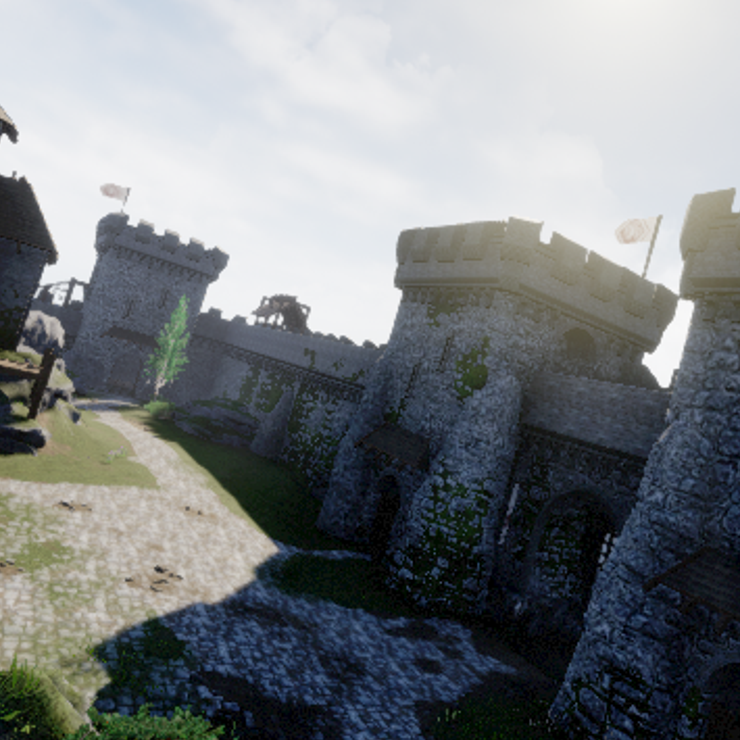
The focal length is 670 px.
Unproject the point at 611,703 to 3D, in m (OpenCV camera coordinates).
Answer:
(6.89, 9.42, 18.34)

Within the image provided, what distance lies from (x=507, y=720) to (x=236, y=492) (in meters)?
22.7

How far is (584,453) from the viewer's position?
26621 millimetres

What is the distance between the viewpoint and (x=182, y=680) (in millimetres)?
16838

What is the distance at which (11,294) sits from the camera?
38277 mm

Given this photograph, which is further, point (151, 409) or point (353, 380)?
point (151, 409)

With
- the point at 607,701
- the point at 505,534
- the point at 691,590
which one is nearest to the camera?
the point at 691,590

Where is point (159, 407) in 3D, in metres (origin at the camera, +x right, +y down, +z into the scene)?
(-17.44, 3.12, 60.46)

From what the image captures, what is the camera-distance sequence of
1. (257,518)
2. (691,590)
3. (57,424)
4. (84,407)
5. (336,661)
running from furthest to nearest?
(84,407), (57,424), (257,518), (336,661), (691,590)

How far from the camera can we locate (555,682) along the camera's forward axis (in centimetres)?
2298

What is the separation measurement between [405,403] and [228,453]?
22071 mm

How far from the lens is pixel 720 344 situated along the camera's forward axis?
19.0 m

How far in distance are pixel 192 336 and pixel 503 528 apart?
55.1 metres

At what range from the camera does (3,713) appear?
10228mm

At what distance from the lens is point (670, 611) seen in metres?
18.1

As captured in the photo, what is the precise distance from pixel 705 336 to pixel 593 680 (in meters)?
10.8

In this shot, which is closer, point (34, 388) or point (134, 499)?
point (134, 499)

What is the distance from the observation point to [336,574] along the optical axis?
96.3 feet

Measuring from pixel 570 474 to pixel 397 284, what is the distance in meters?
15.5

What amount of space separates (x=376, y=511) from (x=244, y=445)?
974 inches

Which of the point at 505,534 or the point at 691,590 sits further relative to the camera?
the point at 505,534

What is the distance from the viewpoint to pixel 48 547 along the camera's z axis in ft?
77.0

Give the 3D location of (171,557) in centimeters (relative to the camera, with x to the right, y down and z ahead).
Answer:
(-681, 665, 2531)
